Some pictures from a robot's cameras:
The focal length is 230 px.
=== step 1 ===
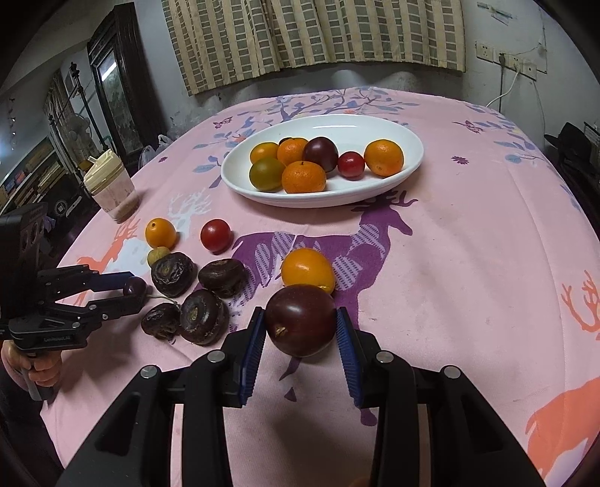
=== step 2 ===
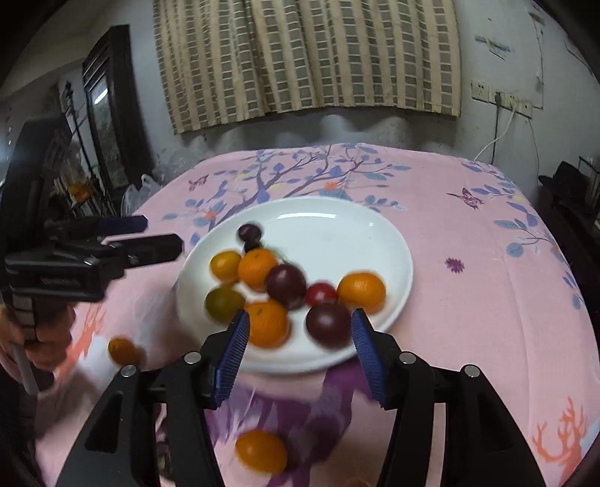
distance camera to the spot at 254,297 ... 24 cm.
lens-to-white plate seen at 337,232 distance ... 30 cm.
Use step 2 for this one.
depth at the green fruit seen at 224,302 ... 20 cm.
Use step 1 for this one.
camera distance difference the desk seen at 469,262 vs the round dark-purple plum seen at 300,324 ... 4 cm.
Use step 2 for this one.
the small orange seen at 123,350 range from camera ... 17 cm.
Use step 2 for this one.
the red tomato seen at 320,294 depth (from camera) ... 20 cm.
